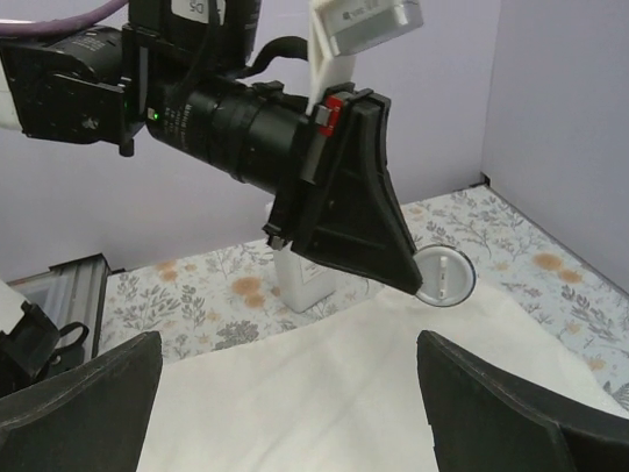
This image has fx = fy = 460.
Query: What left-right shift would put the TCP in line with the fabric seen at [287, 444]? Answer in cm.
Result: About 0.4 cm left.
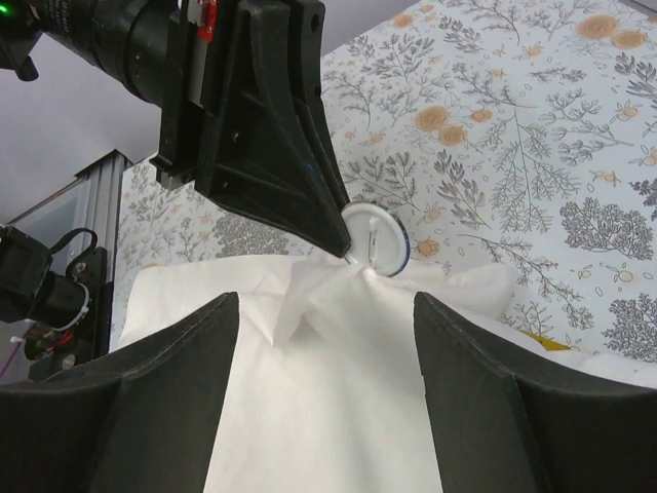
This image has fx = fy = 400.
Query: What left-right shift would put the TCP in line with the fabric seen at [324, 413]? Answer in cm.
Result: About 0.2 cm left.
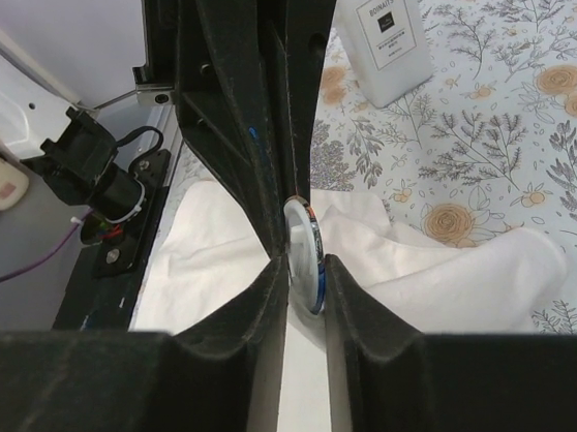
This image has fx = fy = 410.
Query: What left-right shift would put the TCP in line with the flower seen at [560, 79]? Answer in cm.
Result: About 23.7 cm right.
